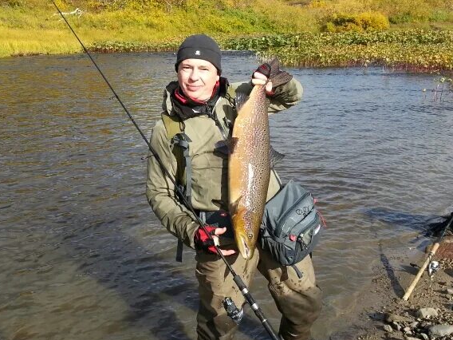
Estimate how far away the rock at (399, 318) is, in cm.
427.3
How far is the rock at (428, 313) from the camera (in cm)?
421.5
